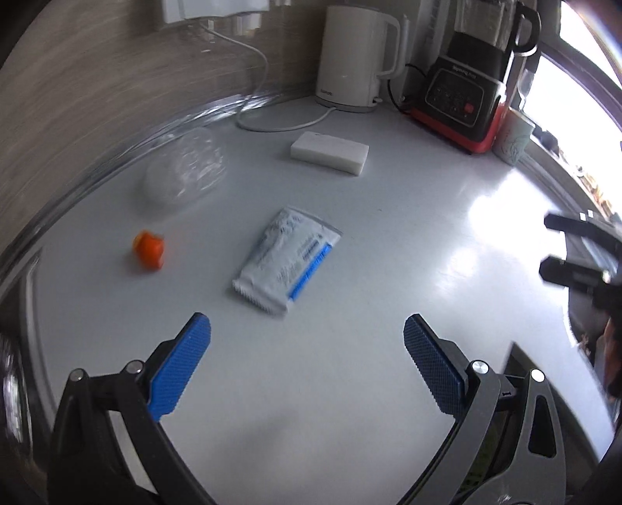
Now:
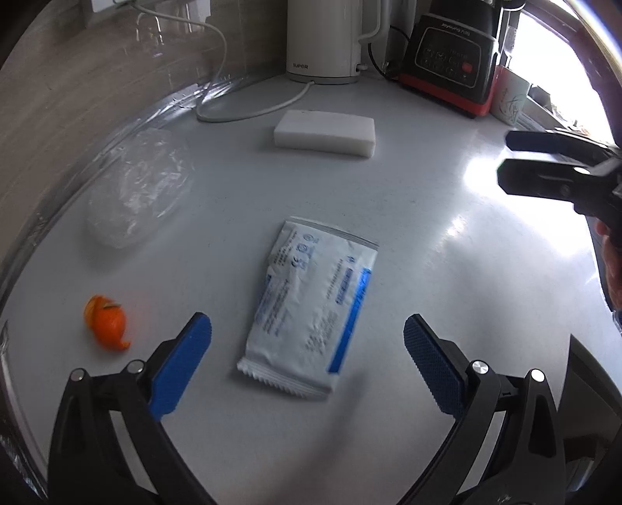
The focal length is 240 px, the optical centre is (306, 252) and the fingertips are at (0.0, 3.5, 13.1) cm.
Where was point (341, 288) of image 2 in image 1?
[308, 250]
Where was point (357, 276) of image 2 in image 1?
[321, 246]
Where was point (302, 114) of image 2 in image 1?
[315, 135]
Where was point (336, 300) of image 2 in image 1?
[303, 257]
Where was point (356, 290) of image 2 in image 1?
[317, 253]
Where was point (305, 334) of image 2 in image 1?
[278, 271]
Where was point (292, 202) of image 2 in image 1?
[292, 197]
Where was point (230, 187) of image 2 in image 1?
[252, 180]
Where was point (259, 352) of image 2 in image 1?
[248, 277]
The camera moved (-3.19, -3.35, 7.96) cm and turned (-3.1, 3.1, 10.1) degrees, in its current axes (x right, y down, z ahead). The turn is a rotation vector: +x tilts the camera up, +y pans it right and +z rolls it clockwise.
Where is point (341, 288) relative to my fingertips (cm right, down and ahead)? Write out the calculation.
Match in image 1: (308, 250)
Lens distortion: small
With the camera's turn undone = (308, 250) rotated by (3.1, -3.1, -10.1) degrees = (294, 238)
Parallax in y = 238 - 288 = -50 px
Pixels from centre = 238 - 252 = -14 px
Depth = (focal length * move down - pixels from centre * move ahead) / parallax = (240 * (-3.35) - (-14) * 7.96) / (-50) = (-804 - (-111.44)) / (-50) = -692.56 / (-50) = 13.9 cm
Right of the camera = (x - centre x) * depth / focal length = (341 - 306) * 13.9 / 240 = 2.0 cm
Down from the camera = (y - centre y) * depth / focal length = (288 - 252) * 13.9 / 240 = 2.1 cm
From the fingertips = (right, down, depth) - fingertips = (2.0, 2.1, 13.9) - (0.0, 3.5, 13.1) = (2.0, -1.4, 0.8) cm
If I closed now, would that point be between the fingertips? maybe
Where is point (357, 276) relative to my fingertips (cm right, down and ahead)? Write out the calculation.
Match in image 1: (321, 246)
Lens distortion: small
With the camera's turn undone = (321, 246) rotated by (3.1, -3.1, -10.1) degrees = (306, 232)
Parallax in x = 306 - 357 = -51 px
Pixels from centre = 306 - 306 = 0 px
Depth = (focal length * move right - pixels from centre * move ahead) / parallax = (240 * (-3.19) - 0 * 7.96) / (-51) = (-765.6 - 0) / (-51) = -765.6 / (-51) = 15.0 cm
Right of the camera = (x - centre x) * depth / focal length = (357 - 306) * 15.0 / 240 = 3.2 cm
Down from the camera = (y - centre y) * depth / focal length = (276 - 252) * 15.0 / 240 = 1.5 cm
From the fingertips = (right, down, depth) - fingertips = (3.2, 1.5, 15.0) - (0.0, 3.5, 13.1) = (3.2, -2.0, 1.9) cm
If I closed now, would that point be between the fingertips? no
